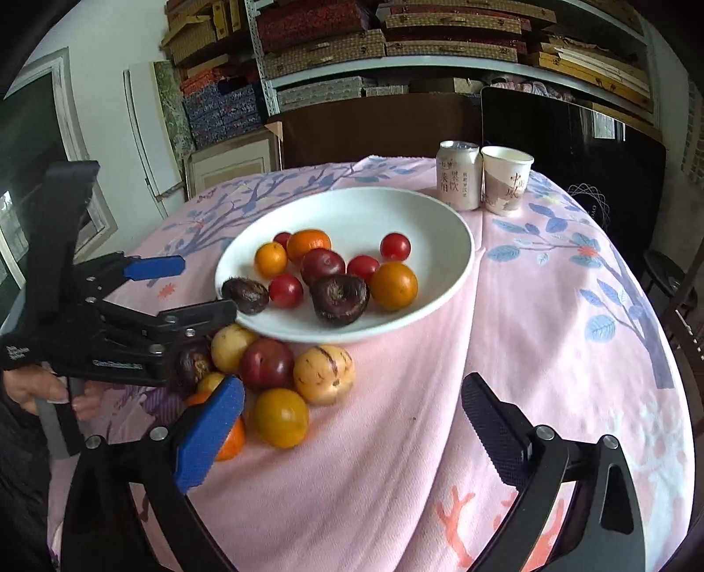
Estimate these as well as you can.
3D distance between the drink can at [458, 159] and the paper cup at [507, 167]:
6.3 cm
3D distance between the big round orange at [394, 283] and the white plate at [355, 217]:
17.2 cm
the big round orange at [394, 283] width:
3.5 cm
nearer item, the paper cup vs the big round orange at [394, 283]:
The big round orange
